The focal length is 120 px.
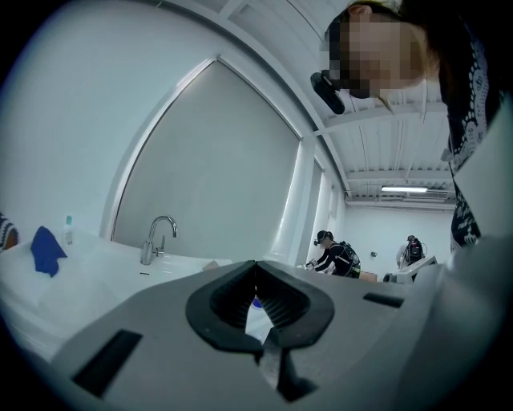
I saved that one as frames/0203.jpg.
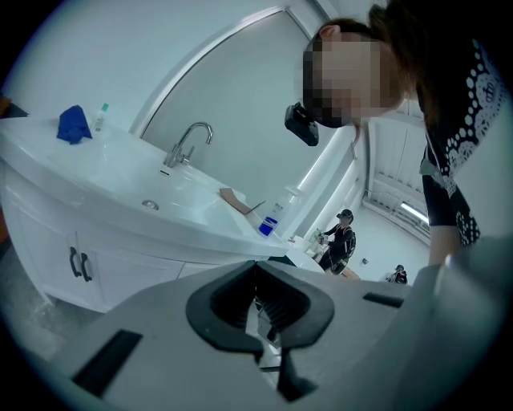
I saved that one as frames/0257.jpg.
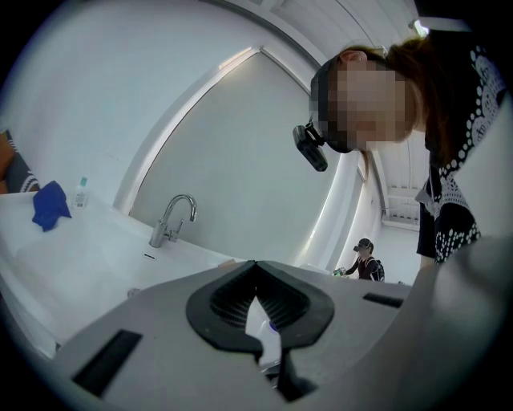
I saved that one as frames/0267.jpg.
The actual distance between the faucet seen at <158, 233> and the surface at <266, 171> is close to 0.75 m.
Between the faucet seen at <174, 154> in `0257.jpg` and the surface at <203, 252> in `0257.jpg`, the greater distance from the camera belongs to the faucet seen at <174, 154> in `0257.jpg`.
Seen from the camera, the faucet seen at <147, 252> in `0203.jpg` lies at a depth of 0.42 m.
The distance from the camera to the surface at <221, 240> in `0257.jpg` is 0.27 m.
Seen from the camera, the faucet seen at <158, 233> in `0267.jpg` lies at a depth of 0.40 m.
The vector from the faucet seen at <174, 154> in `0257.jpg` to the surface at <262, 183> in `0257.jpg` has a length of 0.80 m.
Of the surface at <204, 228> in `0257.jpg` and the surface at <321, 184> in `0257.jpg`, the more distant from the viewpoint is the surface at <321, 184> in `0257.jpg`.
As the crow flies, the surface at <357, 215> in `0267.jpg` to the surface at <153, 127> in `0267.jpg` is 2.81 m.
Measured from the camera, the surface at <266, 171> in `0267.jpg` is 0.87 m away.
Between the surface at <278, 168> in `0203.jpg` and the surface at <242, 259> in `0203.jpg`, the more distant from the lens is the surface at <278, 168> in `0203.jpg`.
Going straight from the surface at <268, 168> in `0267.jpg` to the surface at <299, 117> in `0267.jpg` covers 0.65 m.
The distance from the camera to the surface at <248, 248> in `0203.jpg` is 1.14 m.
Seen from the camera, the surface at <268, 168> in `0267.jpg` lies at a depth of 0.87 m.
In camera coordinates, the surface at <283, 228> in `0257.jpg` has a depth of 1.47 m.
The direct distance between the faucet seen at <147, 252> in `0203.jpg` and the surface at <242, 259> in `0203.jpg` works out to 0.83 m.
